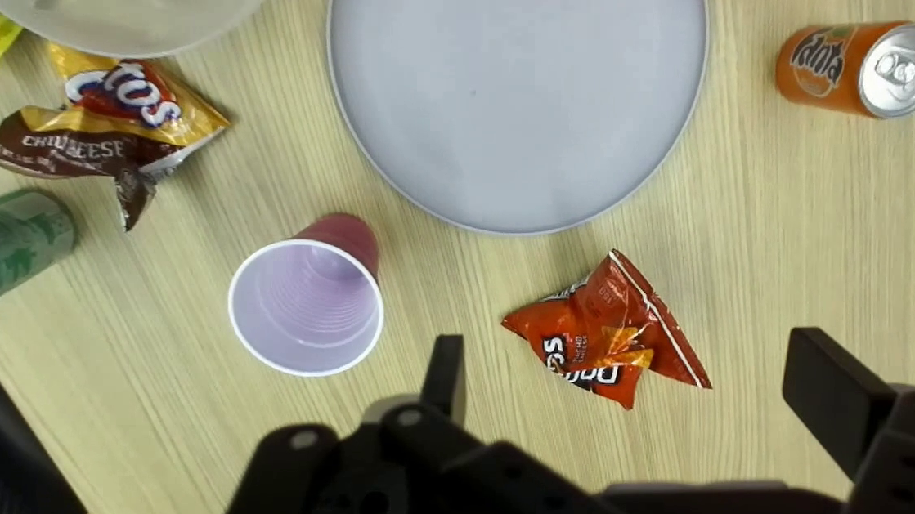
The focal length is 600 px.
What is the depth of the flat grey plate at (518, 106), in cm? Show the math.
Physical span: about 25.3 cm
Edge pixels: (344, 118), (689, 118)
Apparent span = 689 - 344 = 345 px
Depth = focal length * physical span / apparent span = 600 * 25.3 / 345 = 44.0 cm
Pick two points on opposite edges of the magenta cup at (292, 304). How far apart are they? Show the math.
Physical span: about 9.0 cm
Edge pixels: (230, 289), (381, 327)
Apparent span = sqrt((381 - 230)^2 + (327 - 289)^2) = 156 px
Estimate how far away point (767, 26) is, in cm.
43.3
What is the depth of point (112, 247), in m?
0.46
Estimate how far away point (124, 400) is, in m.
0.51
